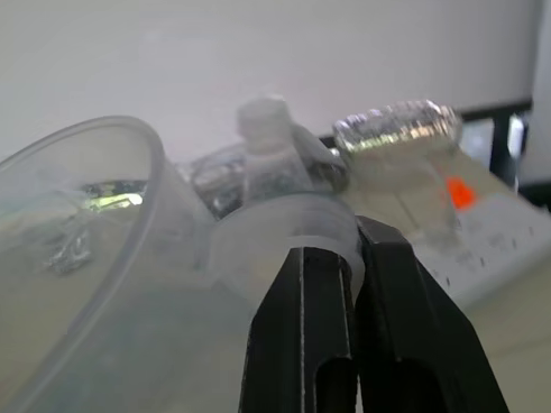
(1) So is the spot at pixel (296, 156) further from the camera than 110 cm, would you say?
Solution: no
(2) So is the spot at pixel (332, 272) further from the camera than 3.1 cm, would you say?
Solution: yes
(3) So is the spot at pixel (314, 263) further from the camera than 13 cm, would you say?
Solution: no
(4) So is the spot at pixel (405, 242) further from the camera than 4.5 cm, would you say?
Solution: yes
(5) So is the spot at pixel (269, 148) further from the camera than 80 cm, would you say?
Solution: no
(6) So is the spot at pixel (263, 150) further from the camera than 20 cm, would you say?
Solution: yes
